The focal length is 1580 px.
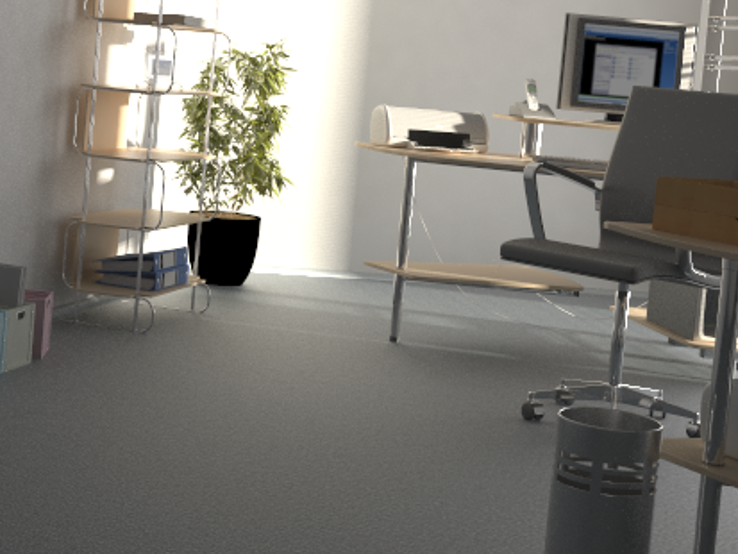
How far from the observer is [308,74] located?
300 inches

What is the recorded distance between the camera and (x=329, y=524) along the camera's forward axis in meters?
3.63

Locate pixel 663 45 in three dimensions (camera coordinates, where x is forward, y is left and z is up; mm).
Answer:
(6253, -1147, 906)

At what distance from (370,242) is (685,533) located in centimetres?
407

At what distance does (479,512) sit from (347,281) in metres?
3.84

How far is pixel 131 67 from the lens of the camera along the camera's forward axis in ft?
20.8

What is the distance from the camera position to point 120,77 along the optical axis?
6.26m

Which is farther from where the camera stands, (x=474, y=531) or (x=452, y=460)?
(x=452, y=460)

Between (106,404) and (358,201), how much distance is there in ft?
11.0

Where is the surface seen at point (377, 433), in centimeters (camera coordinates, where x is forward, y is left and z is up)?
(457, -2, -44)

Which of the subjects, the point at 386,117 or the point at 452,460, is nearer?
the point at 452,460

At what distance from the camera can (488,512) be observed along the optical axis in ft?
12.7

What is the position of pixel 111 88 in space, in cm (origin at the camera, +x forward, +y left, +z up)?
(563, 93, 68)

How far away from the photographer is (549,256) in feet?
15.7

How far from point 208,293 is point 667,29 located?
7.25 feet

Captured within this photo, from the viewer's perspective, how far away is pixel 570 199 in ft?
26.2

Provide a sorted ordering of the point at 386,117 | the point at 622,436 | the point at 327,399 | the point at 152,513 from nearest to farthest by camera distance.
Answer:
the point at 622,436
the point at 152,513
the point at 327,399
the point at 386,117

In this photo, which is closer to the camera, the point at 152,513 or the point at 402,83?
the point at 152,513

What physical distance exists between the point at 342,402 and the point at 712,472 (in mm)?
1787

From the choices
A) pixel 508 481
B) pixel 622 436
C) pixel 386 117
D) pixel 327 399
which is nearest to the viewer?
pixel 622 436

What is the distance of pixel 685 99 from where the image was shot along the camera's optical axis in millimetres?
5129

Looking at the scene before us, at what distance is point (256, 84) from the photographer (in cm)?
696

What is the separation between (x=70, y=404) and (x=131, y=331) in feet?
4.12
